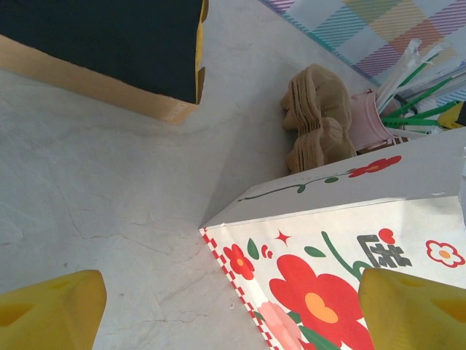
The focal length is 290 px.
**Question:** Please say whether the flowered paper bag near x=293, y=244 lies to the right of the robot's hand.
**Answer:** yes

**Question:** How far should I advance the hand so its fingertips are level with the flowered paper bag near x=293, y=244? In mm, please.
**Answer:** About 124 mm.

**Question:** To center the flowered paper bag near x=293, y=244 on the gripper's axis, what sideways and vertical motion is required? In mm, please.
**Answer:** 54 mm right, then 86 mm down.

